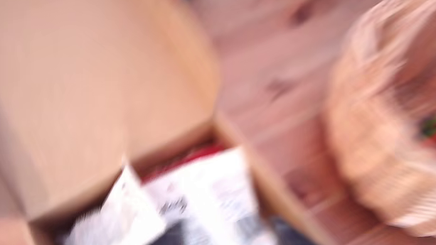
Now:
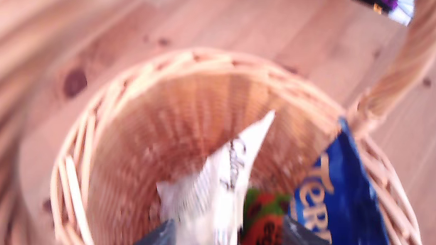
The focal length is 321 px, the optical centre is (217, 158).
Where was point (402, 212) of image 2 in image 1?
out of view
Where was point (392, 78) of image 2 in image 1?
out of view
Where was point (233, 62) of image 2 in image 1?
out of view
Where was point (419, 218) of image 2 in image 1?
out of view
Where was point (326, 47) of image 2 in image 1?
out of view
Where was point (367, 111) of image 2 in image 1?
out of view
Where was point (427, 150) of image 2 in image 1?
out of view
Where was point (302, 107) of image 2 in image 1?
out of view
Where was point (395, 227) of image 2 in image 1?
out of view
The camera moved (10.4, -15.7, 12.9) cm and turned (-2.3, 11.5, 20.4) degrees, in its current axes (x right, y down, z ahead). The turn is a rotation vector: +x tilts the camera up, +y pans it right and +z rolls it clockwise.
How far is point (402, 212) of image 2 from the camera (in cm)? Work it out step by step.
In image 1: out of view, so can't triangulate
Depth by eye ~ 16.6 cm
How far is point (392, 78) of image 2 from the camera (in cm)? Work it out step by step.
In image 1: out of view, so can't triangulate
Depth by eye ~ 13.9 cm
